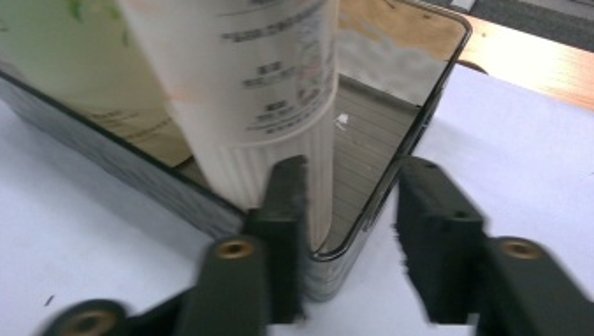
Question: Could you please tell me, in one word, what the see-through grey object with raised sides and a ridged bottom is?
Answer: Tray

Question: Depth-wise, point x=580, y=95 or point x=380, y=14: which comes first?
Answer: Point x=380, y=14

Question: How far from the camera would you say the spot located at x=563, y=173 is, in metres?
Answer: Roughly 0.230 m

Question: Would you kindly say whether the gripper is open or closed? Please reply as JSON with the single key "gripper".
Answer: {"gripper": "open"}

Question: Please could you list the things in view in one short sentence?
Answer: There is a clear grey tray holding a white container with printed text and a greenish package, on a white surface with a wooden edge behind it, and black gripper fingers in front.

